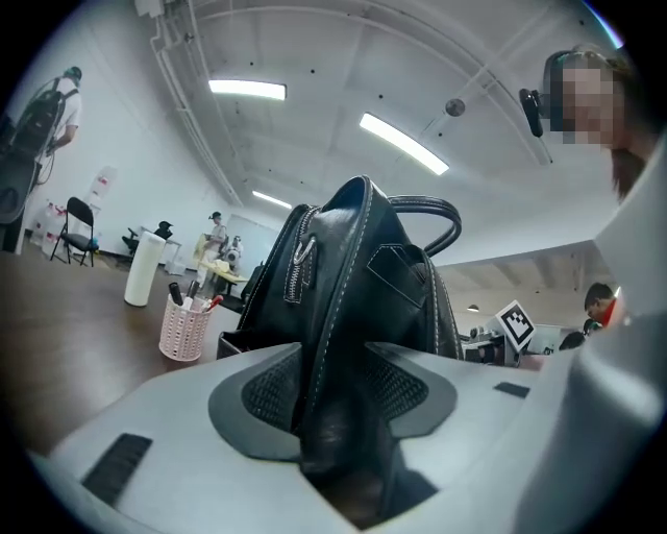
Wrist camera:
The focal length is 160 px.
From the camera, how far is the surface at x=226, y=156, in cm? roughly 312.0cm
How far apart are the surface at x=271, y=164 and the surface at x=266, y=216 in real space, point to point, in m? roughly 1.917m
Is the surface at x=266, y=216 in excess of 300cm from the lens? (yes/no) yes
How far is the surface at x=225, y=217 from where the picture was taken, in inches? roughly 187.8in
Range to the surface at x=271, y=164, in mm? roughly 3982mm
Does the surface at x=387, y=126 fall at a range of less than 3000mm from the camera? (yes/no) yes
